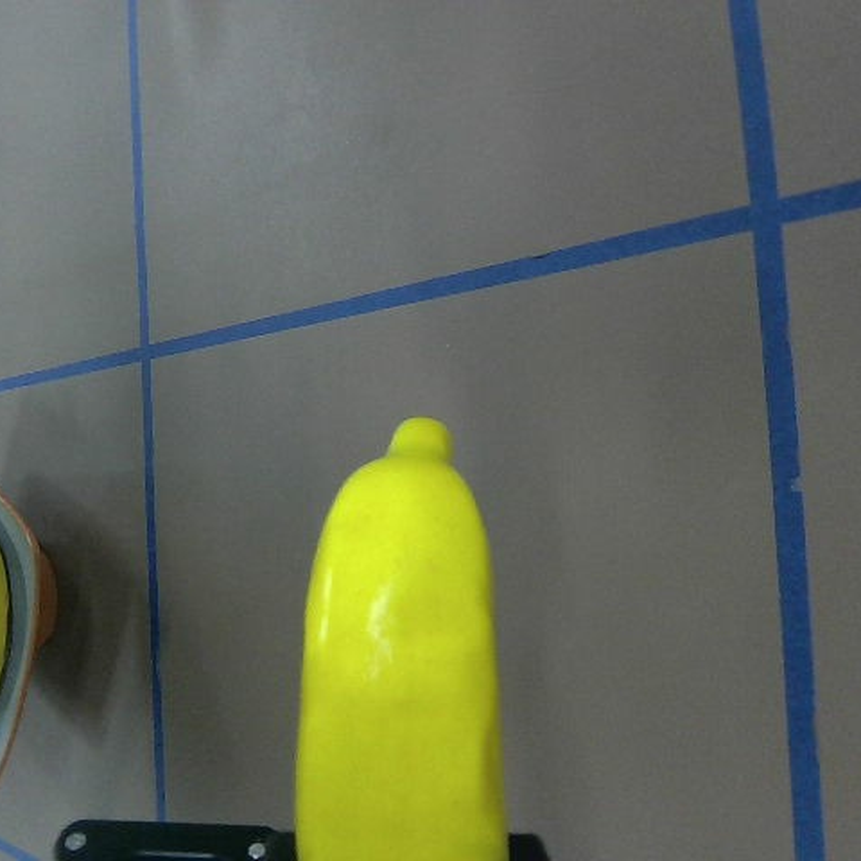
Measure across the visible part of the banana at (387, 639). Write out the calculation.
Actual size ≈ 3.1 cm
Edge pixels: (305, 639), (494, 639)
Size in the image = 494 - 305 = 189 px
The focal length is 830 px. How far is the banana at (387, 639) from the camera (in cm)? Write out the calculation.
Depth = focal length * actual size / size in the image = 830 * 3.1 / 189 = 13.6 cm
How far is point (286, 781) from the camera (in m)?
0.48
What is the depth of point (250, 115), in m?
0.51
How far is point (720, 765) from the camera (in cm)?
32.3
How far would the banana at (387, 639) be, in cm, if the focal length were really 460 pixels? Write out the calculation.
Depth = focal length * actual size / size in the image = 460 * 3.1 / 189 = 7.5 cm
